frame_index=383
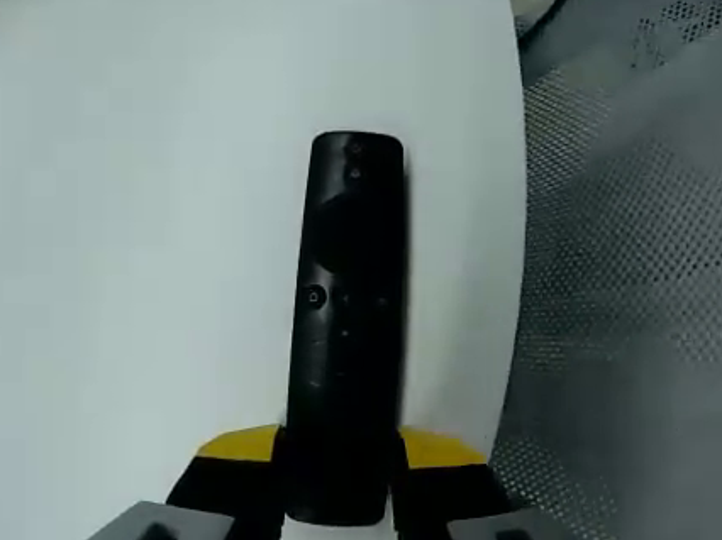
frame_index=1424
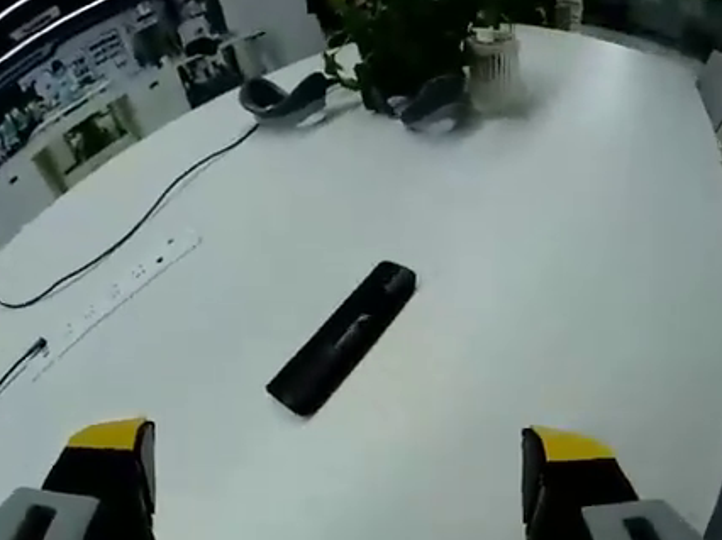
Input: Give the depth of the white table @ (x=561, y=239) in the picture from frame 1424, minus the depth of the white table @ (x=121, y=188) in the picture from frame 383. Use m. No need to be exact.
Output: 0.16 m
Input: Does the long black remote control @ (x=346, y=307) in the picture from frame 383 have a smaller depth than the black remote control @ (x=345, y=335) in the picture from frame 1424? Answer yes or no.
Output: yes
